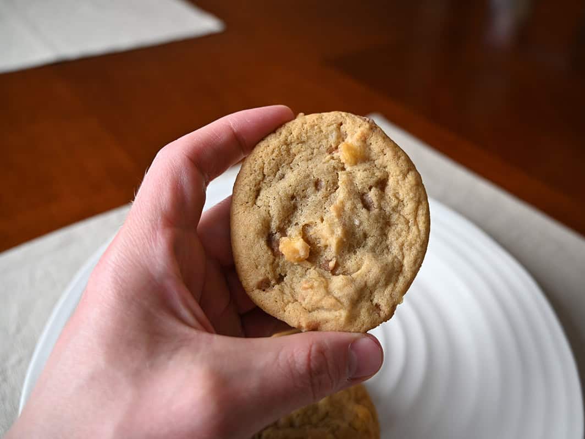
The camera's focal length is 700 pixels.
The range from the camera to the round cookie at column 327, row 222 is 23 centimeters.
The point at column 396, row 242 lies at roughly 23 centimeters from the camera.
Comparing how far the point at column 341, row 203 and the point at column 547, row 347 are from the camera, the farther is the point at column 547, row 347.
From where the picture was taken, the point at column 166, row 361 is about 19 centimeters away.
